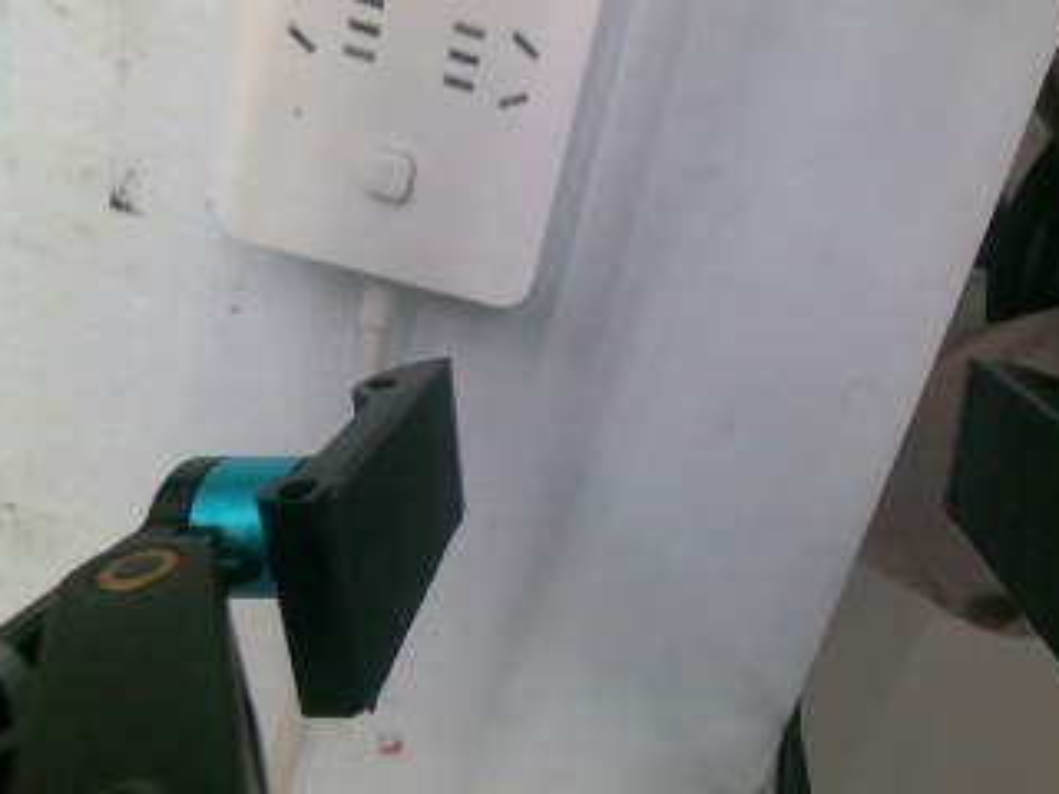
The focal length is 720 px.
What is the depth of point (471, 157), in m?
0.185
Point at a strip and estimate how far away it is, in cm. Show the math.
Position in the image: (412, 133)
Endpoints: (216, 188), (554, 188)
Span in the image = 554 − 216 = 338 px
Actual span ≈ 8.7 cm
Depth = focal length × actual span / span in the image = 720 × 8.7 / 338 = 18.5 cm
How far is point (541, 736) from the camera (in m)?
0.268
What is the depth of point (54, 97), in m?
0.203
